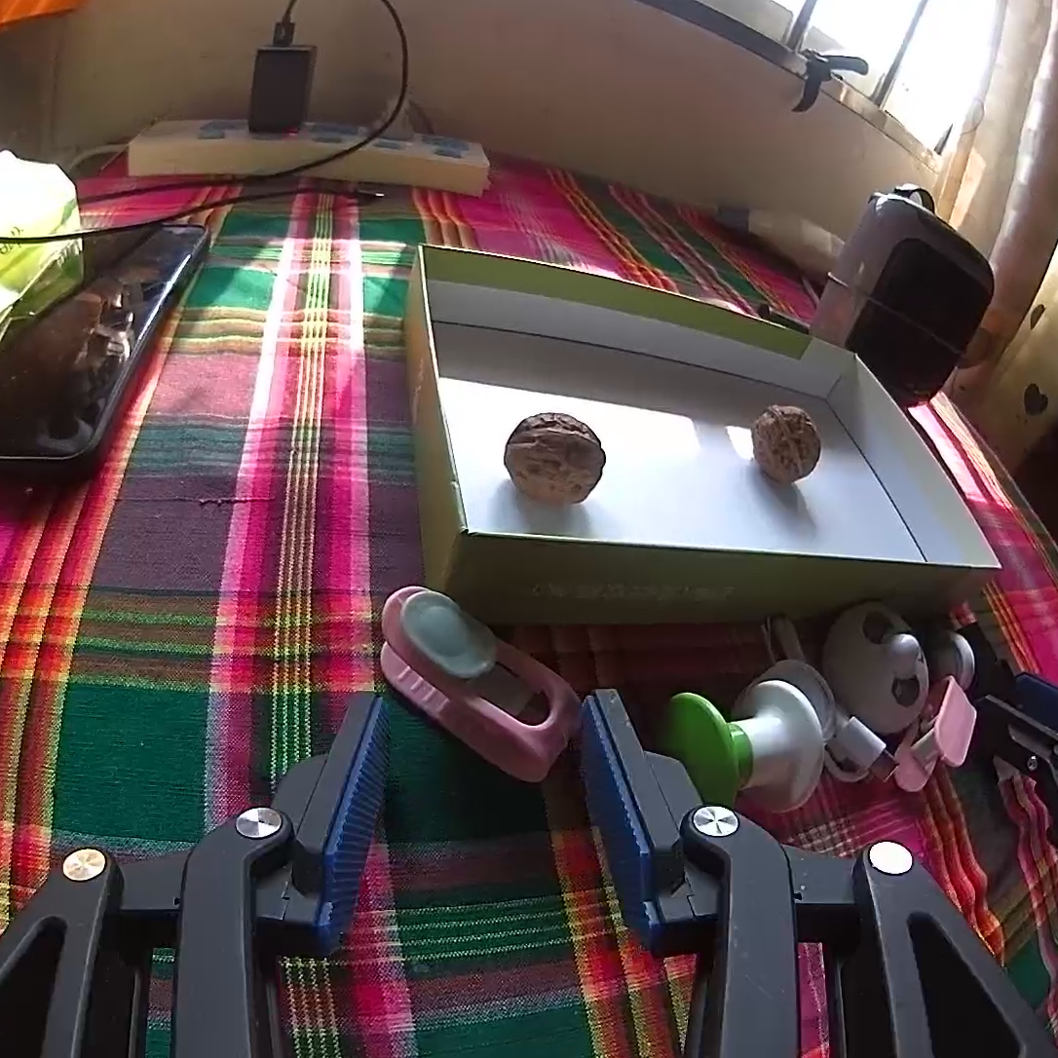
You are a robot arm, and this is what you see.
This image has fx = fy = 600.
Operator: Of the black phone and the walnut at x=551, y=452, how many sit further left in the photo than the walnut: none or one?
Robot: one
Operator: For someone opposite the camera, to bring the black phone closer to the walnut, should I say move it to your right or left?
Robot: left
